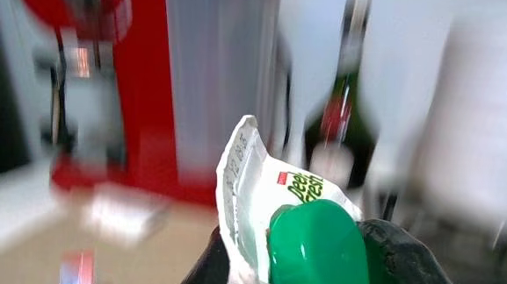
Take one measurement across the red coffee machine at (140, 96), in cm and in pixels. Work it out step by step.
True size: about 25.6 cm
Edge pixels: (54, 96), (275, 96)
Size in the image = 275 - 54 = 221 px
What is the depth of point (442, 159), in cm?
33.9
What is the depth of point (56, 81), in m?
0.396
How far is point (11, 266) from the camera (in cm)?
29.5
